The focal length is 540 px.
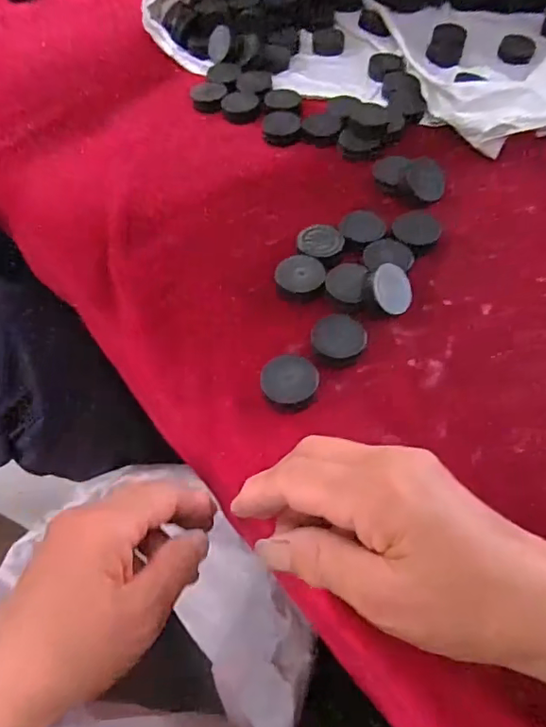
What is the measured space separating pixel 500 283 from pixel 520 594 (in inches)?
8.85

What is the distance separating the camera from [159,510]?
25.9 centimetres

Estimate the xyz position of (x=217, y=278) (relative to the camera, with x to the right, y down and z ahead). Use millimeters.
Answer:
(-37, -57, 363)

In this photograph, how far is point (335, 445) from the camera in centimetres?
23.8

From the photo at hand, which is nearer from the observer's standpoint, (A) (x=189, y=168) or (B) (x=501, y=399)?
(B) (x=501, y=399)

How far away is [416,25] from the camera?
0.537m

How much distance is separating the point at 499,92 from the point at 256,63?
22.5 centimetres

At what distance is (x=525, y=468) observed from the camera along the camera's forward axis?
29.1cm

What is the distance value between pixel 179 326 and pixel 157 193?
141mm

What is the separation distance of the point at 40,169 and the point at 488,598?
0.432 m

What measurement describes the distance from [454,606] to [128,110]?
0.464m

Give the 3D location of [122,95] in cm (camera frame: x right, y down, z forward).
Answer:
(-13.7, -24.4, 49.0)

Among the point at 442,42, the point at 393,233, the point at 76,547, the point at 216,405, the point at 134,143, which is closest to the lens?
the point at 76,547

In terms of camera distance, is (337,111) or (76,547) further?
(337,111)

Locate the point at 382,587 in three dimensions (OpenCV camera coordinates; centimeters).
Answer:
(4.2, 8.5, 20.5)

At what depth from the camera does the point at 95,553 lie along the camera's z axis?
9.02 inches

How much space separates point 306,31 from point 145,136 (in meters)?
0.217

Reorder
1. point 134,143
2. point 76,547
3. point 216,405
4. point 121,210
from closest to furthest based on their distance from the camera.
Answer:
point 76,547 → point 216,405 → point 121,210 → point 134,143

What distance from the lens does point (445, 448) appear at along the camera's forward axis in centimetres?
30.0

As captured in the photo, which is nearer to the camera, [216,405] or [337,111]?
[216,405]

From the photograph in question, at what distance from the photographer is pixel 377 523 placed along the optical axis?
204 millimetres

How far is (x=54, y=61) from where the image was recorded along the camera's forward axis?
527mm

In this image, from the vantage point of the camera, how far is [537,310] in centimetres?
34.9
